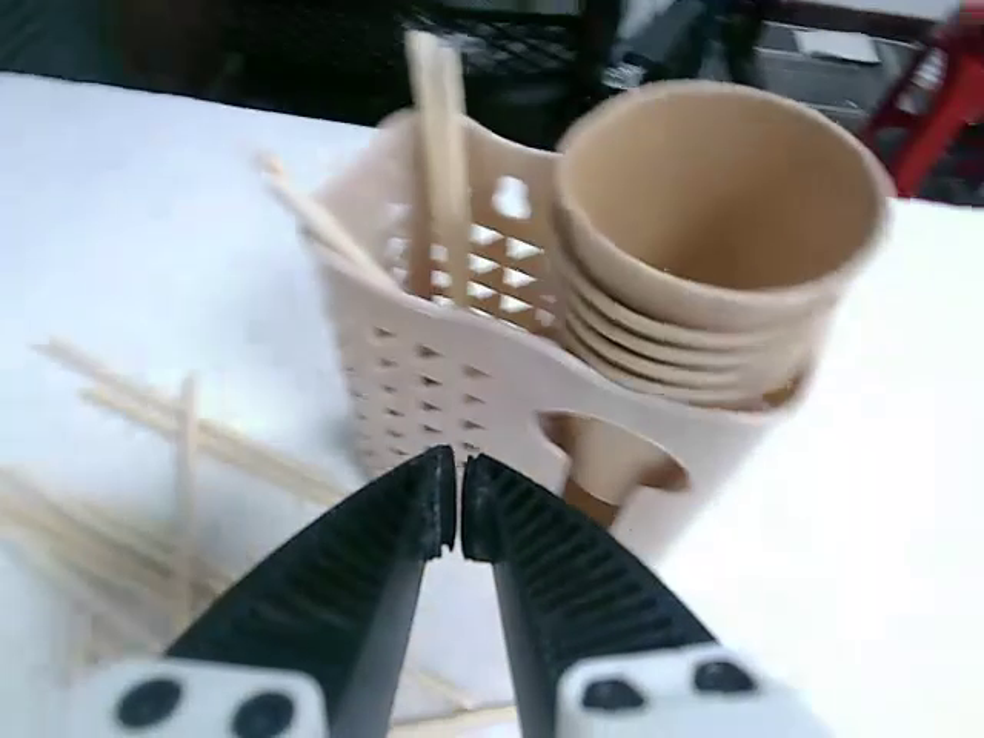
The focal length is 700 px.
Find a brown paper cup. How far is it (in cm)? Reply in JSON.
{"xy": [723, 208], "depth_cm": 18.6}
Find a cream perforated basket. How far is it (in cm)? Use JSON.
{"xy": [472, 380], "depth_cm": 20.1}
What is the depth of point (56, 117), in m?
0.466
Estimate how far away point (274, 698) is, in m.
0.074
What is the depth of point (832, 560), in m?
0.302
